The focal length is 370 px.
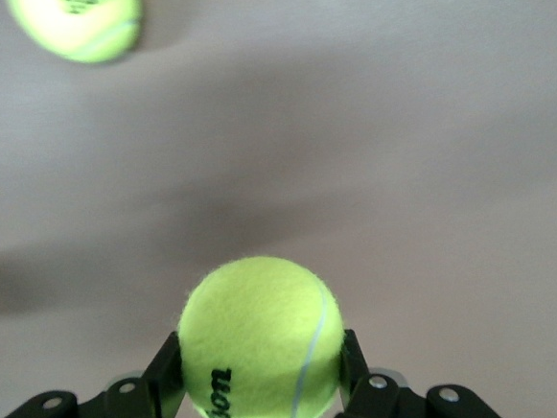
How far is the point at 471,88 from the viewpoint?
0.27 metres

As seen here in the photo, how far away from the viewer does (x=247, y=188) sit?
31.7 cm

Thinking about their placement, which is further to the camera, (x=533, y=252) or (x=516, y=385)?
(x=516, y=385)

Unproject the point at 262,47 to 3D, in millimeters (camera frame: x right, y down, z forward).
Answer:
(-12, -117, 268)

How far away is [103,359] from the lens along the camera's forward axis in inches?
16.67

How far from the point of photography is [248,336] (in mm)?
125

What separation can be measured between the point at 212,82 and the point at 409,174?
0.564 feet

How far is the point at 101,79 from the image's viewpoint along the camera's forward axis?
0.945ft

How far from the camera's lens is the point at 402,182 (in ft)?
0.99

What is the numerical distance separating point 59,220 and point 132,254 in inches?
2.85

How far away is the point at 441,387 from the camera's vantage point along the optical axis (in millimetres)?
106

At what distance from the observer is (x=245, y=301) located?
13.1cm

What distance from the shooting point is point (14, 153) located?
1.054ft

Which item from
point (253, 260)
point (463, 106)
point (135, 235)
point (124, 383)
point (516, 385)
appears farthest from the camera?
point (516, 385)

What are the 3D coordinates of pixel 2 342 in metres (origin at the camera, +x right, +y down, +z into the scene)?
(-0.313, 0.152, 0.424)

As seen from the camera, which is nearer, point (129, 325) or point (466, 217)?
point (466, 217)

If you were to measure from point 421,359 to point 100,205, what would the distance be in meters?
0.36

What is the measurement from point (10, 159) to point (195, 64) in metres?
0.19

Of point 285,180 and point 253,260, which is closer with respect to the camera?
point 253,260

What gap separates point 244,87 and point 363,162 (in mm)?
110

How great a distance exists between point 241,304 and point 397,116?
21.0cm

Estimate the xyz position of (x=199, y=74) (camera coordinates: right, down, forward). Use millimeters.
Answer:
(-59, -101, 280)

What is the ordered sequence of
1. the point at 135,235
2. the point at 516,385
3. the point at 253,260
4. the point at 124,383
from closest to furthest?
the point at 124,383, the point at 253,260, the point at 135,235, the point at 516,385
